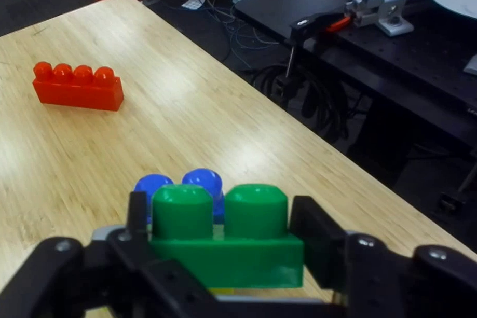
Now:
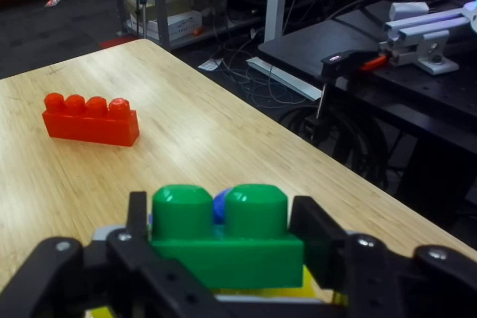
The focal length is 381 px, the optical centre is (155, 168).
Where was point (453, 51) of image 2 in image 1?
[411, 10]
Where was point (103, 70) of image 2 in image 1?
[86, 30]
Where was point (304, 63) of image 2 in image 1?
[277, 23]
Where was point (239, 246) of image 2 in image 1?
moved
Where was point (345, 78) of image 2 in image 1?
[313, 39]
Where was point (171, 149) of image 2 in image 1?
[153, 112]
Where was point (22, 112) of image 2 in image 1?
[11, 78]
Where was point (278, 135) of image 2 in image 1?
[249, 97]
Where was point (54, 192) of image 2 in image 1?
[50, 157]
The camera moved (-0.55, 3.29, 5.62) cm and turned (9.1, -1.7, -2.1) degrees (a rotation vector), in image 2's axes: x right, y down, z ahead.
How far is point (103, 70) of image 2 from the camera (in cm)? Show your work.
In image 1: (86, 30)
Lens distortion: small
With the camera's turn undone = (86, 30) rotated by (-9.1, 1.7, 2.1) degrees = (104, 94)
Parallax in y = 94 - 70 = 24 px
Pixels from centre = 94 - 168 = -74 px
Depth = (focal length × move down - pixels from centre × move ahead) / parallax = (381 × 3.29 - (-74) × 5.62) / 24 = (1253.49 - (-415.88)) / 24 = 1669.37 / 24 = 69.6 cm
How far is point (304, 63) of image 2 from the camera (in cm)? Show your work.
In image 1: (277, 23)
Lens distortion: small
With the camera's turn undone = (277, 23) rotated by (-9.1, 1.7, 2.1) degrees = (288, 92)
Parallax in y = 92 - 63 = 29 px
Pixels from centre = 92 - 168 = -76 px
Depth = (focal length × move down - pixels from centre × move ahead) / parallax = (381 × 3.29 - (-76) × 5.62) / 29 = (1253.49 - (-427.12)) / 29 = 1680.61 / 29 = 58.0 cm
